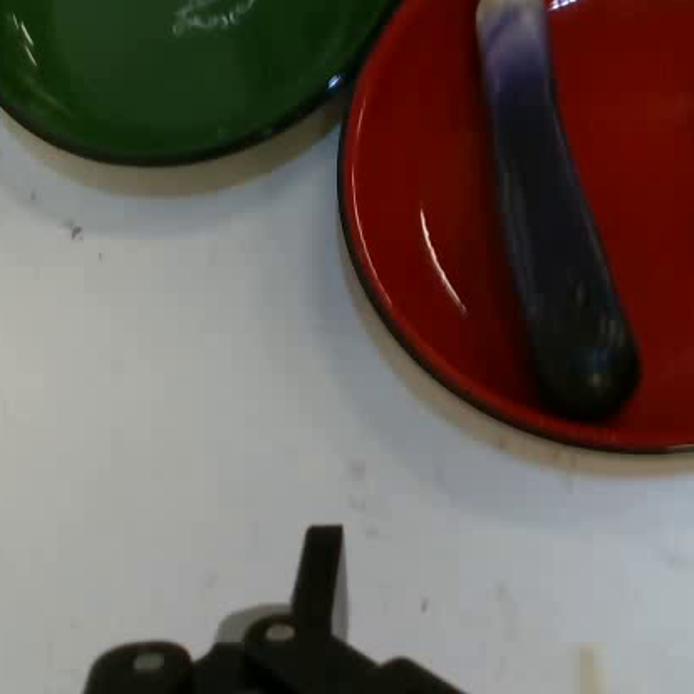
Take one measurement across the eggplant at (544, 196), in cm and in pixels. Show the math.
True span ≈ 3.4 cm
Opposite edges: (498, 208), (581, 188)
Span in the image = √((581 − 498)² + (208 − 188)²) = 85 px
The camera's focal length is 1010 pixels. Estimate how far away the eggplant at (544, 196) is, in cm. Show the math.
Distance = focal length × true span / span in the image = 1010 × 3.4 / 85 = 40.4 cm
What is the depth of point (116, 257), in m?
0.48
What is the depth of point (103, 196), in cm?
48.7
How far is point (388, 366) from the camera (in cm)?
43.9
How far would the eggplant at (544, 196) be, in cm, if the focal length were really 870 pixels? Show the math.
Distance = focal length × true span / span in the image = 870 × 3.4 / 85 = 34.8 cm
